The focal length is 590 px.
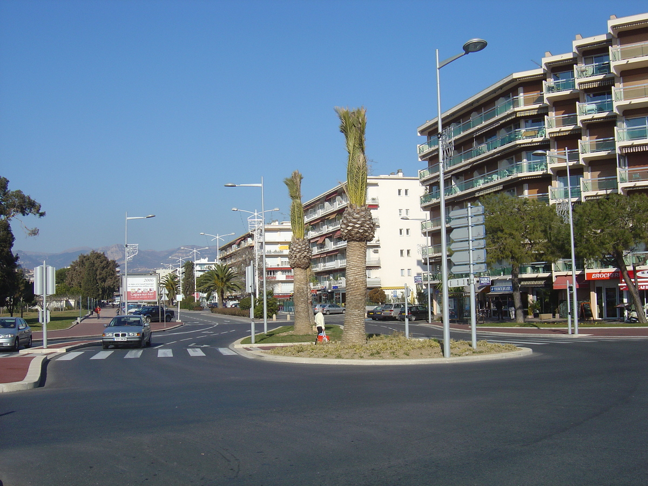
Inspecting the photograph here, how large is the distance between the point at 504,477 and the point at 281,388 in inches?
266

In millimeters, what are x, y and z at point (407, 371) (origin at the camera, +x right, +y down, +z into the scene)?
(2085, 3198, 14625)

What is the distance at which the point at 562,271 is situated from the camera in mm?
47719

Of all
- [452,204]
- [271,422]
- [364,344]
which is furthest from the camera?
[452,204]

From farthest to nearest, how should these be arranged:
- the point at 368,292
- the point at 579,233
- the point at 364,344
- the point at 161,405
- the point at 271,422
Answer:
the point at 368,292
the point at 579,233
the point at 364,344
the point at 161,405
the point at 271,422

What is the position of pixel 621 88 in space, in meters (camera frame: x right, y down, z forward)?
(22.08, -11.45, 43.75)

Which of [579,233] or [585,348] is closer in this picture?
[585,348]

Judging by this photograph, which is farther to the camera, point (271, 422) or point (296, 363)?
point (296, 363)

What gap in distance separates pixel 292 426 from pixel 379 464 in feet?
7.29

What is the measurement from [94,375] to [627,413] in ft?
41.3

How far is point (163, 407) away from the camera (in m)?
9.91

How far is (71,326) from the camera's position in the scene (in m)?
48.4

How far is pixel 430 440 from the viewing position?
723 cm

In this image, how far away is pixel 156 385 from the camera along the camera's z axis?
13.1 metres

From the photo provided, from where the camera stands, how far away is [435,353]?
18188 millimetres

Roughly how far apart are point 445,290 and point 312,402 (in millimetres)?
8822

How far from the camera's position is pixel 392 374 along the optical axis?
46.3 feet

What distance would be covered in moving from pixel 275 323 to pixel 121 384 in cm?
3497

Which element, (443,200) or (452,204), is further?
(452,204)

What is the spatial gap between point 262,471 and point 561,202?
43.3 m

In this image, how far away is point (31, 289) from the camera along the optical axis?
79750 millimetres

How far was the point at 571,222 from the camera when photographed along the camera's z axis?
100 ft

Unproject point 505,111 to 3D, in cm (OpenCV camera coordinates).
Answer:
(1621, -1173, 5253)
